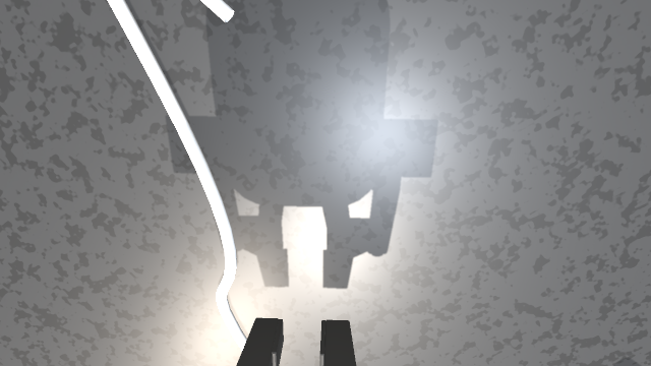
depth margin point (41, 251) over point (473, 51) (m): 0.030
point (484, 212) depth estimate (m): 0.127
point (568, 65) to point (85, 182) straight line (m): 0.175
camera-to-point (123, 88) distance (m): 0.115
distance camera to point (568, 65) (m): 0.109
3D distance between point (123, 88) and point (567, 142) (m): 0.156
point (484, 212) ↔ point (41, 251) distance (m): 0.179
